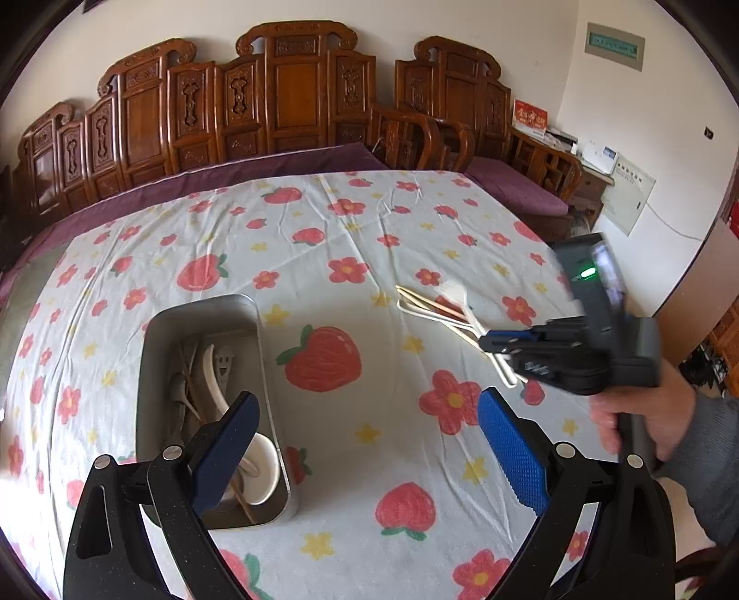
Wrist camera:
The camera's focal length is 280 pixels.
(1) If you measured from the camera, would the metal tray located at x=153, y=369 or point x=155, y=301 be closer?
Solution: the metal tray located at x=153, y=369
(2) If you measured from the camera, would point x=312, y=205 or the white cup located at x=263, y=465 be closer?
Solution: the white cup located at x=263, y=465
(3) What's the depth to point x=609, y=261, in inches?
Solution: roughly 5.4 inches
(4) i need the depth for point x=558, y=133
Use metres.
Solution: roughly 1.202 metres
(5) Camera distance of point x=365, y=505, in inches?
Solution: roughly 7.5 inches
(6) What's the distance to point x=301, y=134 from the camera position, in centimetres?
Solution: roughly 101.3 centimetres
